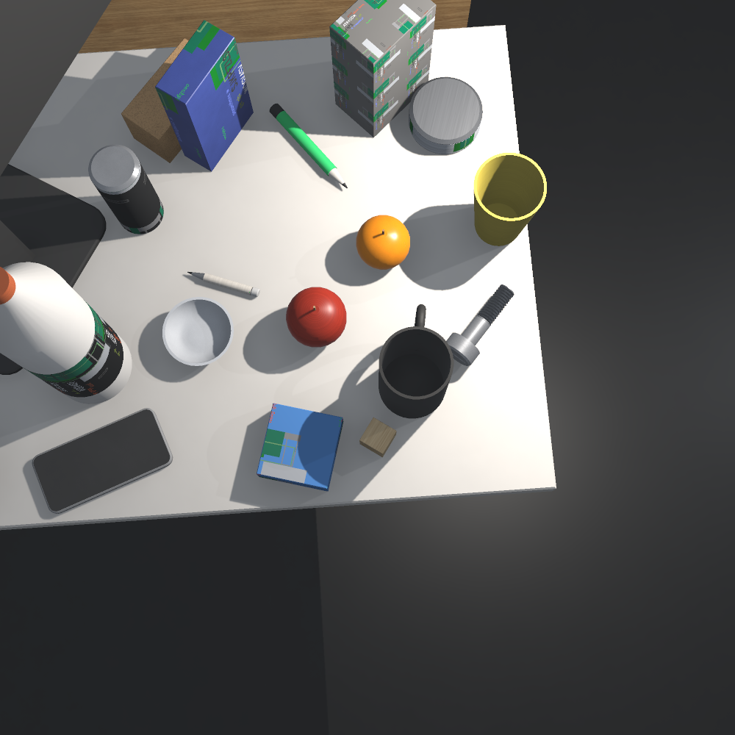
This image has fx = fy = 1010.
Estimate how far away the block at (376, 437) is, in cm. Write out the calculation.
True span ~ 3.2 cm
Endpoints: (370, 449), (385, 424)
Span in pixels = sqrt((385 - 370)**2 + (449 - 424)**2) = 29 px
Distance from the camera = focal length * true span / span in pixels = 1010 * 3.2 / 29 = 111.4 cm
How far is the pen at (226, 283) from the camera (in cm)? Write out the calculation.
True span ~ 8.6 cm
Endpoints: (187, 272), (259, 293)
Span in pixels = sqrt((259 - 187)**2 + (293 - 272)**2) = 75 px
Distance from the camera = focal length * true span / span in pixels = 1010 * 8.6 / 75 = 115.8 cm
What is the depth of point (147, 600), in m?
1.931
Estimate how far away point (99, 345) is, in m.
1.010
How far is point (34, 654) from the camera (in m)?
1.910
